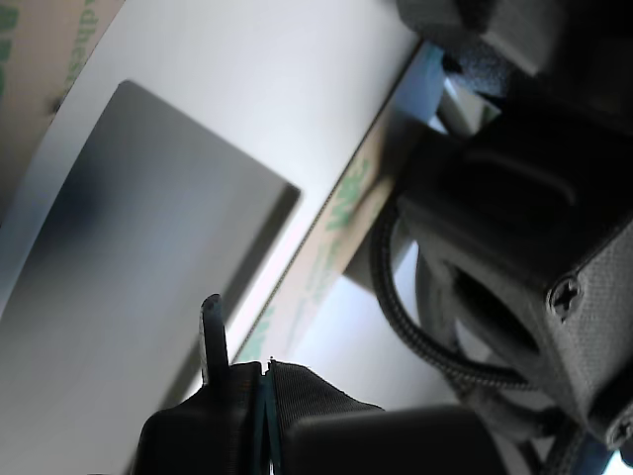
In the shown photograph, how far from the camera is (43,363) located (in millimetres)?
133

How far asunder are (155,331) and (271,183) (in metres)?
0.047

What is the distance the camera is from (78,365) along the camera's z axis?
143 mm

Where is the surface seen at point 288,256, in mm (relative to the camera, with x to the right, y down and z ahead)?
(-11, 1, 195)

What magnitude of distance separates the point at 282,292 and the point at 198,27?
0.319 feet

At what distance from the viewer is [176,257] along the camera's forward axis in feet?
0.507

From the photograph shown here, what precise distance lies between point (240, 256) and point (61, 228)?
2.46 inches

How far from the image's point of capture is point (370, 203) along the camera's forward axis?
0.714 ft

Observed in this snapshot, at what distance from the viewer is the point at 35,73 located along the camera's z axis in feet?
0.317

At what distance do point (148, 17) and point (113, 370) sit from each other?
8.5 cm

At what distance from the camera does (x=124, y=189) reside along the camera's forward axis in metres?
0.130

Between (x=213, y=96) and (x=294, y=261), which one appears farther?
(x=294, y=261)

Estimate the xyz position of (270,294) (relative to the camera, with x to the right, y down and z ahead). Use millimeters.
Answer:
(-16, 12, 197)

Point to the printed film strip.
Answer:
(330,237)

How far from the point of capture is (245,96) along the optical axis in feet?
0.478

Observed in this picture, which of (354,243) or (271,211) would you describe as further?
(354,243)

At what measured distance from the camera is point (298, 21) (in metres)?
0.146

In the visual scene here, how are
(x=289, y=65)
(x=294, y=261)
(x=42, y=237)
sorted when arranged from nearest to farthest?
(x=42, y=237) → (x=289, y=65) → (x=294, y=261)
